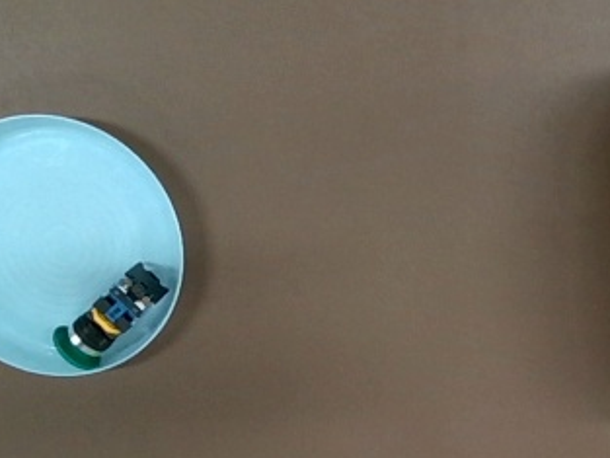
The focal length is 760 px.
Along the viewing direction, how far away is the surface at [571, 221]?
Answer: 51.7 cm.
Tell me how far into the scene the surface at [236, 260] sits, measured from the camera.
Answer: 55.7 cm.
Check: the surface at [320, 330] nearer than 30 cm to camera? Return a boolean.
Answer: False
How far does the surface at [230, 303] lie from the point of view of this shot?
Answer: 56.3 cm.
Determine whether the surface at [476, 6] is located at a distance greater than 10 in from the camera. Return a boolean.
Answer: True
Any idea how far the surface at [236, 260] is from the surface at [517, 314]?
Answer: 20.7 cm.
